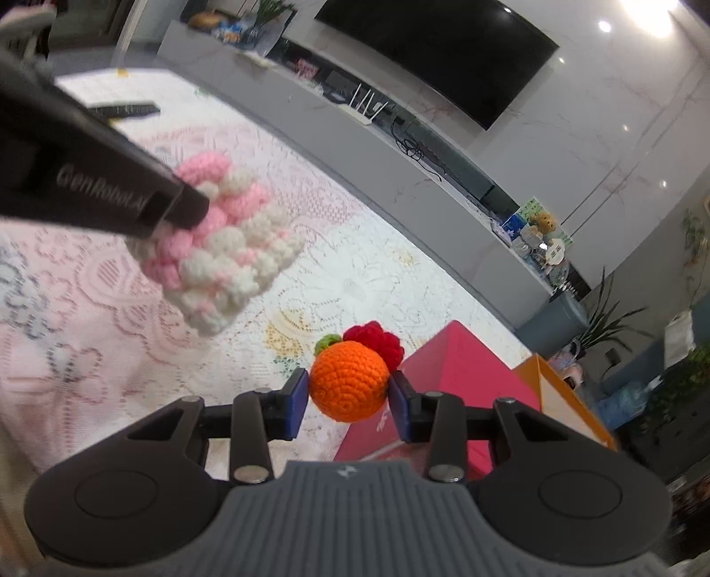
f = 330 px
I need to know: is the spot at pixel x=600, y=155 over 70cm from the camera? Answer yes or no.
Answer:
yes
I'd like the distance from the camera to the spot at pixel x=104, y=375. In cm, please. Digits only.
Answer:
18.3
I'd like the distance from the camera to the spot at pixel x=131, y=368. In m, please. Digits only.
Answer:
0.200
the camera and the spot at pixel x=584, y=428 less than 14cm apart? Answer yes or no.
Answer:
no
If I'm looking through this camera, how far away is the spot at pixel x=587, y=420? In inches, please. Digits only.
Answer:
12.5
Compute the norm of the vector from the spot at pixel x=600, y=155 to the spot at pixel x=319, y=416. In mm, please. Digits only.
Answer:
1964
